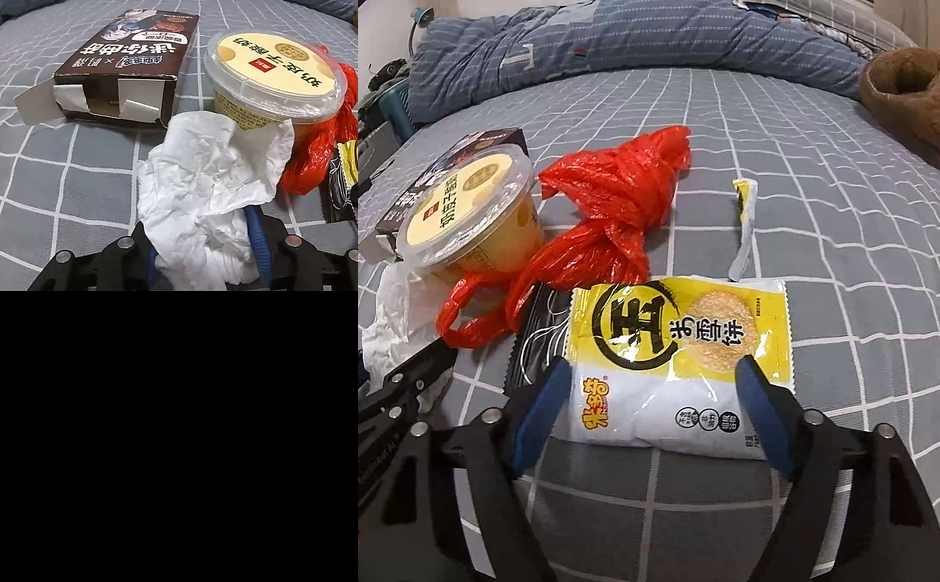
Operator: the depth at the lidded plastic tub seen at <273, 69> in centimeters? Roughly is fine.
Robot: about 10 centimetres
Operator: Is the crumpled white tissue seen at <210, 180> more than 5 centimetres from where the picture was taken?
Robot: yes
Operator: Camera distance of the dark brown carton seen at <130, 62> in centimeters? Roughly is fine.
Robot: about 13 centimetres
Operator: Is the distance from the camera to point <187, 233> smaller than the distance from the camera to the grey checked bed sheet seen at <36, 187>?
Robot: yes
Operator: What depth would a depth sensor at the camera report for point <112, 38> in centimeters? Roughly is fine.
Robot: about 16 centimetres
